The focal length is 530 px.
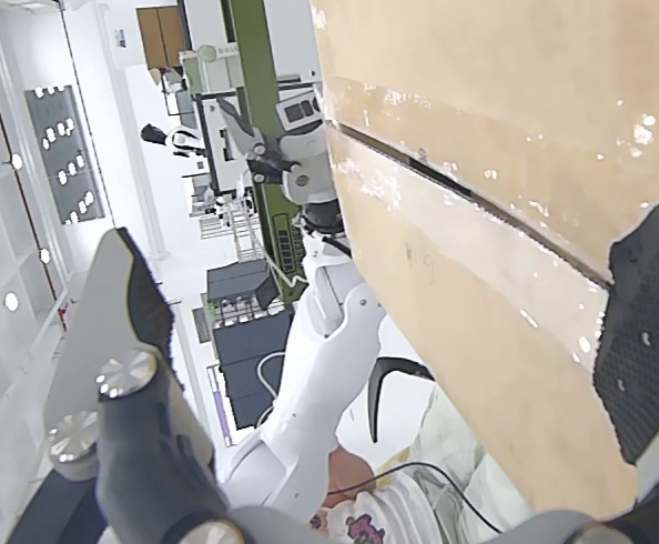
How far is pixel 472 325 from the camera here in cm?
21.4

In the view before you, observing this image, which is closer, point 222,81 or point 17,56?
point 222,81

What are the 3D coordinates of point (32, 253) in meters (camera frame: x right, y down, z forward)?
(-3.779, -0.252, 7.503)

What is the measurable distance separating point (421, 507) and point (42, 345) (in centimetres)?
779.4

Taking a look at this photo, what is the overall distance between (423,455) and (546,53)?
0.947m

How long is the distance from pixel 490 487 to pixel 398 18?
70.8 centimetres

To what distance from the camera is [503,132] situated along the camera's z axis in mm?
143

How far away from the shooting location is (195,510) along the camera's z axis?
70mm

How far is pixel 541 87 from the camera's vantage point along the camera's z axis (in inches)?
4.64

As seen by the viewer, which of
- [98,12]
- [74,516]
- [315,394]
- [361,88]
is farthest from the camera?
[98,12]

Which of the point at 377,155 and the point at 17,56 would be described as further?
the point at 17,56

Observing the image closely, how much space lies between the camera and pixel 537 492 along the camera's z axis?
20.0 cm

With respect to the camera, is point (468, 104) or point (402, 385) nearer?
point (468, 104)

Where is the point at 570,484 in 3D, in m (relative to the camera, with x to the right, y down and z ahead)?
(0.078, 0.071, 0.169)

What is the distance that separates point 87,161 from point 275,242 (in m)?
6.963

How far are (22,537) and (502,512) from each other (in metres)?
0.778

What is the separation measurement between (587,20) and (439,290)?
158mm

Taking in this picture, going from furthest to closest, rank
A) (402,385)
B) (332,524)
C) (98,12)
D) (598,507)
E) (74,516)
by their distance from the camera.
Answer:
(98,12) → (402,385) → (332,524) → (598,507) → (74,516)

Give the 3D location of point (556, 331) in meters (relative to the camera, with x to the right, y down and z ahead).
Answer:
(0.064, 0.018, 0.146)

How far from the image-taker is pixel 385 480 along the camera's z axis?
0.990m

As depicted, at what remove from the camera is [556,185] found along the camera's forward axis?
0.124m

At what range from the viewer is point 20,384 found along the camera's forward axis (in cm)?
716.4

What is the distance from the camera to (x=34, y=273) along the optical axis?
7.562 m
